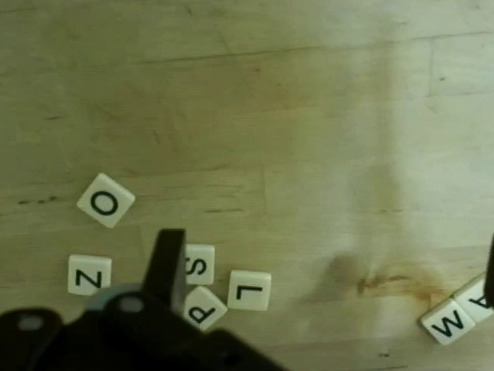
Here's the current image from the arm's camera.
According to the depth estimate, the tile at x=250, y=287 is 10 inches from the camera.
